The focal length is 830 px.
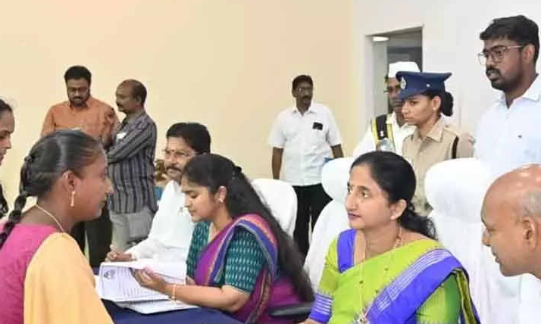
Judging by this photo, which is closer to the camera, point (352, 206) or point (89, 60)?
point (352, 206)

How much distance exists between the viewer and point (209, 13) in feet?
22.7

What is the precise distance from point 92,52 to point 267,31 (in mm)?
1491

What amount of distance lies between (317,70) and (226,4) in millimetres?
978

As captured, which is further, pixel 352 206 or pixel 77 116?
pixel 77 116

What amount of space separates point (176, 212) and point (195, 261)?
696 mm

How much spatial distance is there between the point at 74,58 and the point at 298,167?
1.95 m

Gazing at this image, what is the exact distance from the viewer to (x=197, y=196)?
9.14 feet

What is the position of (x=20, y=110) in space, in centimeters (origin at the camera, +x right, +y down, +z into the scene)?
(-190, -39, 639)

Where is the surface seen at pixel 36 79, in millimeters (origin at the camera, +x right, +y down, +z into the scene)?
(-1790, -627, 6449)

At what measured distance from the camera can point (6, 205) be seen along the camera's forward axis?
2.80 m

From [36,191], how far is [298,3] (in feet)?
18.6

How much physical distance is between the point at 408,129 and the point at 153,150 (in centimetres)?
188

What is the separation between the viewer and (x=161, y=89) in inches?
268

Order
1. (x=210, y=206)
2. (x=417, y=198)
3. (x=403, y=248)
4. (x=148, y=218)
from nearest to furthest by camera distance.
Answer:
(x=403, y=248) < (x=210, y=206) < (x=417, y=198) < (x=148, y=218)

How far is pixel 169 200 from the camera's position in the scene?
376 cm

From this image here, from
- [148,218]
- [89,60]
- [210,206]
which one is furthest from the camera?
[89,60]

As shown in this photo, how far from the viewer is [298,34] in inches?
284

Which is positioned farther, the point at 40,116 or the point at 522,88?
the point at 40,116

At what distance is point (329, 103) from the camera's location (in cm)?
735

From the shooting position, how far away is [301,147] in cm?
665

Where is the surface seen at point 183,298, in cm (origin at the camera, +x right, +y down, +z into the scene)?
(-27, 43, 257)

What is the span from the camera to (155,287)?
101 inches
